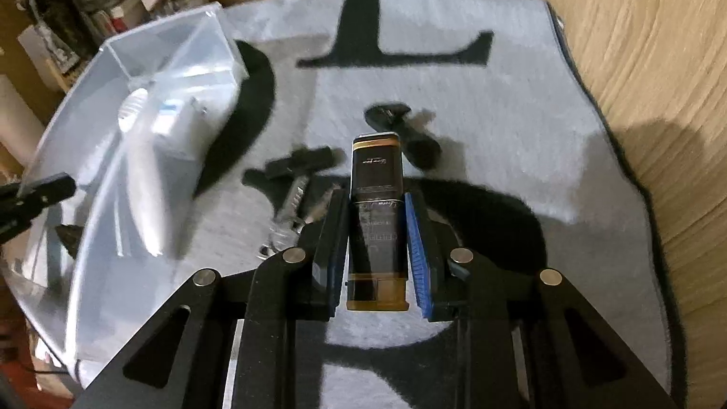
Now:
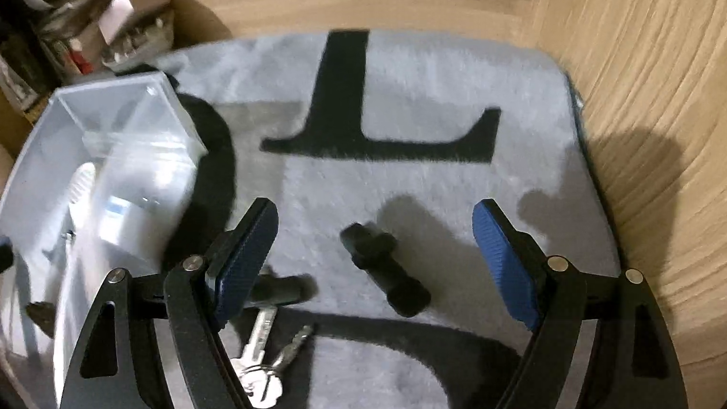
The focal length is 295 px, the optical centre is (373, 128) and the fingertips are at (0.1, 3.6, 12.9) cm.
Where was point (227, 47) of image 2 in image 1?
[259, 5]
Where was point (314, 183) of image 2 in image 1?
[342, 85]
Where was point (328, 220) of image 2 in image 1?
[354, 108]
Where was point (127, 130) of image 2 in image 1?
[174, 61]
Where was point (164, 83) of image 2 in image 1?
[218, 9]
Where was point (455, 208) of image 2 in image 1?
[458, 97]
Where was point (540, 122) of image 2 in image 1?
[528, 40]
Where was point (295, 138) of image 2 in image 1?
[324, 57]
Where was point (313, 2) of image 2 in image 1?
out of view
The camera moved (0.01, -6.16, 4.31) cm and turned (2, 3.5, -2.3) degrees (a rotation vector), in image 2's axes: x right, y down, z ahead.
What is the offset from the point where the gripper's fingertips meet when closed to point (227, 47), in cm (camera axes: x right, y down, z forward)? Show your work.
Same point in image 1: (259, 5)
Lens distortion: too large to triangulate
Depth by eye ≈ 27.7 cm
Right of the camera ≈ -15.6 cm
Down from the camera ≈ -8.5 cm
Offset = (right, down, depth) - fingertips = (-15.6, -8.5, 27.7) - (0.1, 3.6, 12.9) = (-15.7, -12.1, 14.8) cm
Between the fingers? no
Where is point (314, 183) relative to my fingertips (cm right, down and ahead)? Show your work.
Same point in image 1: (342, 85)
Lens distortion: small
Without the rotation = (342, 85) rotated by (-2, -3.5, 2.3) degrees = (325, 94)
Shift in y = 94 - 183 = -89 px
Pixels from centre = 94 - 128 = -34 px
Depth = (focal length × move down - pixels from centre × move ahead) / shift = (295 × (-6.16) - (-34) × 4.31) / (-89) = (-1817.2 - (-146.54)) / (-89) = -1670.66 / (-89) = 18.8 cm
Right of the camera ≈ -3.9 cm
Down from the camera ≈ 3.6 cm
Offset = (right, down, depth) - fingertips = (-3.9, 3.6, 18.8) - (0.1, 3.6, 12.9) = (-4.0, 0.0, 5.9) cm
Between the fingers? no
